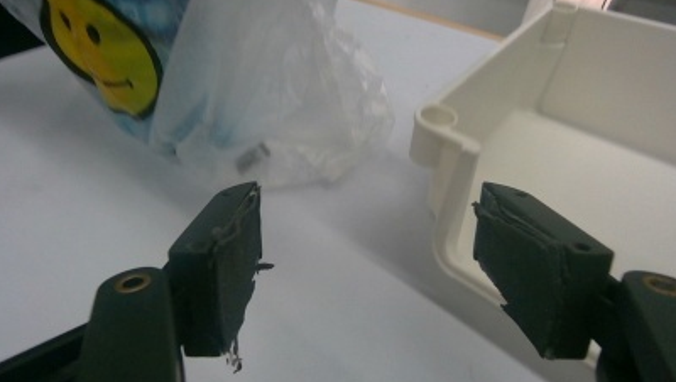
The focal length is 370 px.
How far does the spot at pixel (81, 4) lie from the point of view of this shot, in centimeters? About 20.2 cm.
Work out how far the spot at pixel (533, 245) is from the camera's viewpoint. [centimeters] About 7.8 cm.
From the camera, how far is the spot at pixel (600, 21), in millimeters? About 246 mm.
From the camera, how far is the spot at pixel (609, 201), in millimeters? About 238 mm.
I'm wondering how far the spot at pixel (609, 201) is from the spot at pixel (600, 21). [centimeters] About 12.2 cm.
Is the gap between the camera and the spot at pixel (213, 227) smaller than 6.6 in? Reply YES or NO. YES.
